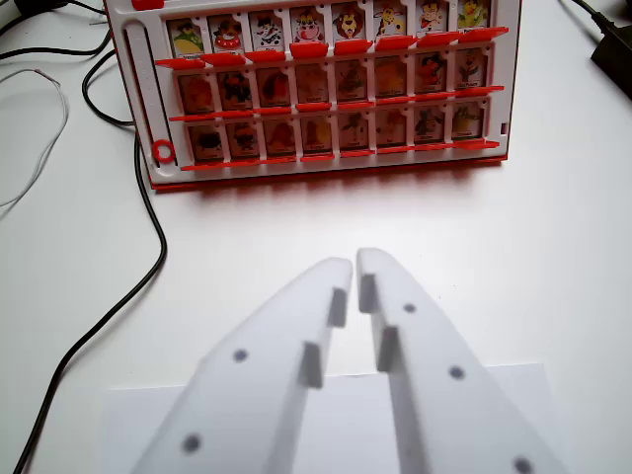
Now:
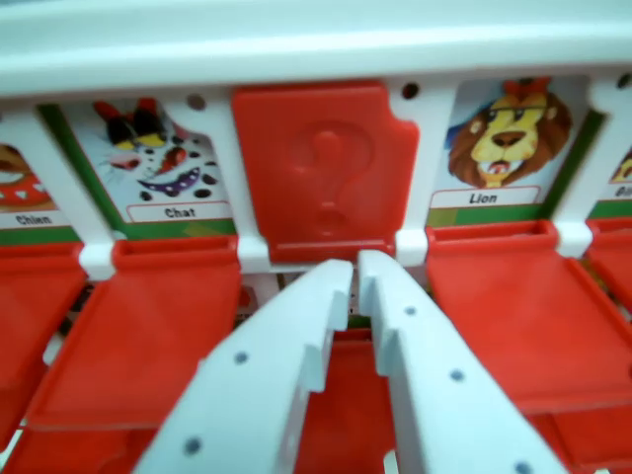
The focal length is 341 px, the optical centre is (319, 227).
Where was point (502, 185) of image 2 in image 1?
[352, 37]
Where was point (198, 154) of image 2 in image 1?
[277, 29]
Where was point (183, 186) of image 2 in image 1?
[272, 39]
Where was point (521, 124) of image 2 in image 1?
[350, 18]
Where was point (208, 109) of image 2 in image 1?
[282, 12]
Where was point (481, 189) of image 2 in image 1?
[347, 38]
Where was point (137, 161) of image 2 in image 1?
[263, 31]
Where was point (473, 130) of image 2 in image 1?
[340, 20]
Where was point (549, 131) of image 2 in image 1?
[357, 20]
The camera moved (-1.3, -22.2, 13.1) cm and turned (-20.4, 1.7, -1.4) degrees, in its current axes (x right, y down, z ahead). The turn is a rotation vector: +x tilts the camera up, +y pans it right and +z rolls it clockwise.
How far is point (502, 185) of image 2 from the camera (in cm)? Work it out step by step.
In image 1: (352, 37)
Lens distortion: small
With the camera's turn undone = (352, 37) rotated by (20.4, -1.7, 1.4) degrees = (359, -170)
Disparity in y = -170 - 185 = -355 px
Pixels from centre = -170 - 227 = -397 px
Depth = (focal length * move down - pixels from centre * move ahead) / disparity = (341 * (-22.2) - (-397) * 13.1) / (-355) = (-7570.2 - (-5200.7)) / (-355) = -2369.5 / (-355) = 6.7 cm
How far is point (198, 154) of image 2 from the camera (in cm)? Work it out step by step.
In image 1: (277, 29)
Lens distortion: small
With the camera's turn undone = (277, 29) rotated by (20.4, -1.7, 1.4) degrees = (258, -191)
Disparity in y = -191 - 154 = -345 px
Pixels from centre = -191 - 227 = -418 px
Depth = (focal length * move down - pixels from centre * move ahead) / disparity = (341 * (-22.2) - (-418) * 13.1) / (-345) = (-7570.2 - (-5475.8)) / (-345) = -2094.4 / (-345) = 6.1 cm
